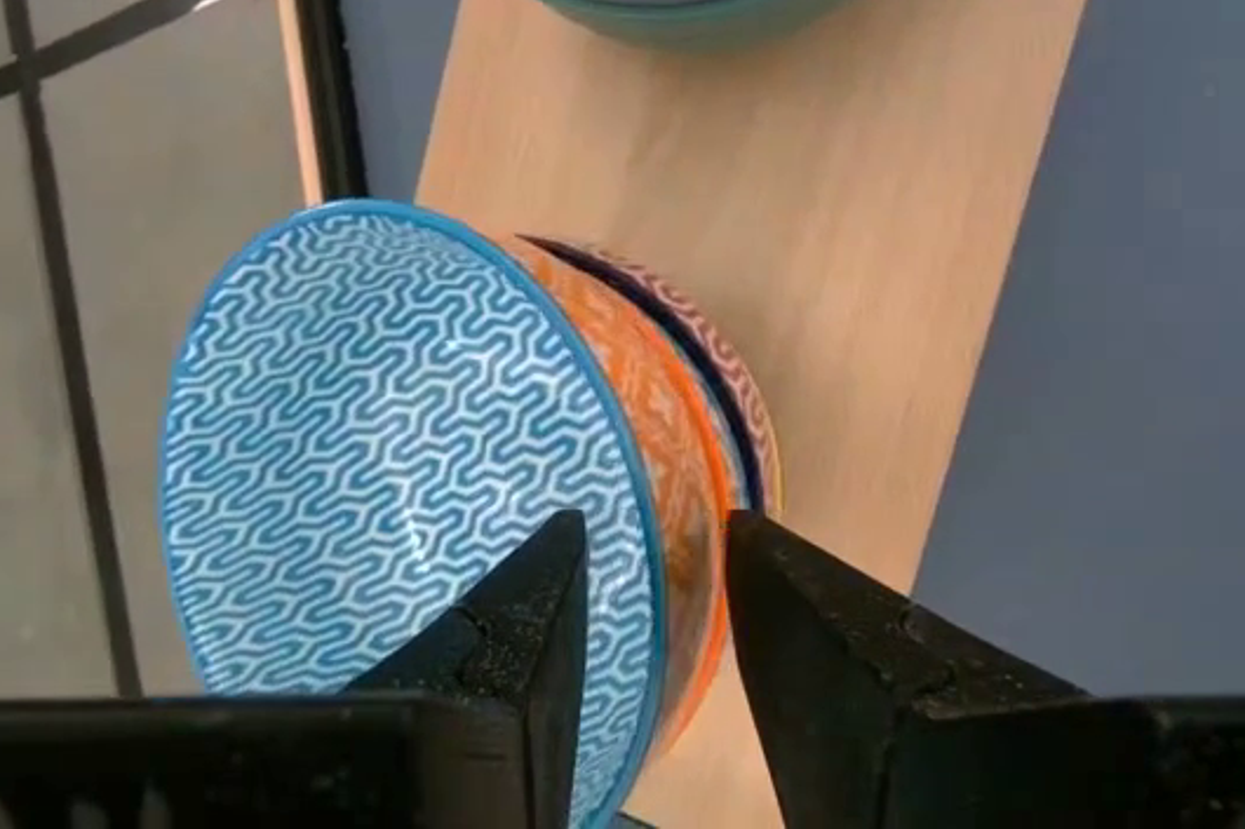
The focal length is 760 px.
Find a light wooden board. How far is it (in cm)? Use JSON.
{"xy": [802, 170], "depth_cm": 23.4}
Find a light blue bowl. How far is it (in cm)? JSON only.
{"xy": [395, 419], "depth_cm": 16.9}
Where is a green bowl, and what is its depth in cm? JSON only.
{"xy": [734, 19], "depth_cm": 18.8}
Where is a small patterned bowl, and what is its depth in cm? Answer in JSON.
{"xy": [670, 311], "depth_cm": 15.4}
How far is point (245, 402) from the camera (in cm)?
16.2
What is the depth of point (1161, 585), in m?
0.341
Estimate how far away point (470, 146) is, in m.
0.267
